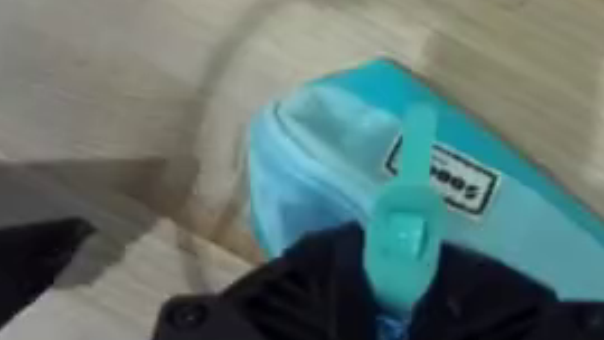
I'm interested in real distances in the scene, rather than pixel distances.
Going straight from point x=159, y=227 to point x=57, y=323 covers 0.05 m.
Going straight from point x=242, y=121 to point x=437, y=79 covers 0.07 m.
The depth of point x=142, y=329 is 0.31 m.
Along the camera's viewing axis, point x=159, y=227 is 0.30 m out.
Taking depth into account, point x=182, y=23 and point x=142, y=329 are 0.11 m apart.
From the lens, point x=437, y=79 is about 0.28 m away.
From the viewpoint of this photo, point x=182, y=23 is 0.29 m away.
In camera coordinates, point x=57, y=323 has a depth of 0.31 m.
